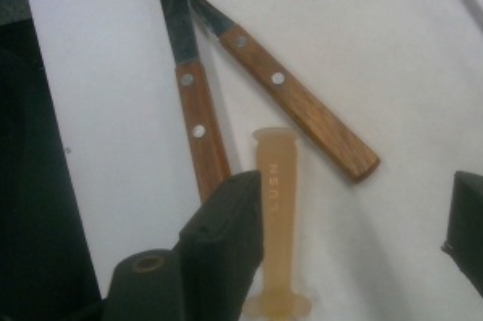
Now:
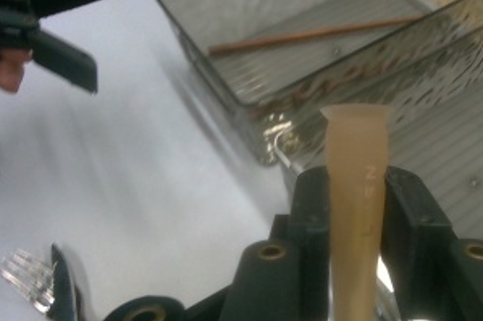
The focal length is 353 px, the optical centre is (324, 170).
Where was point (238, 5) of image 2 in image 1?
out of view
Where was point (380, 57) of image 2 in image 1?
out of view
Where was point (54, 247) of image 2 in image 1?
out of view
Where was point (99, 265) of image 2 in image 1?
out of view
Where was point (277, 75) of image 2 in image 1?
out of view
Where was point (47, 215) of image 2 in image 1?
out of view
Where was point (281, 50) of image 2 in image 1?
out of view
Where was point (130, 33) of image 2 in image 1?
out of view
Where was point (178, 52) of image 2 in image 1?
out of view
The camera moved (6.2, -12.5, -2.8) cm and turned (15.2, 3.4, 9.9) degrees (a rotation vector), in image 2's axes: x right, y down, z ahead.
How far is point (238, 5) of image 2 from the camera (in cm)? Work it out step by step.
Same point in image 1: out of view, so can't triangulate
Depth by eye ≈ 33.3 cm
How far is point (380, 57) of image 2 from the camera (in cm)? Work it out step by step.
Same point in image 1: out of view, so can't triangulate
Depth by eye ≈ 26.2 cm
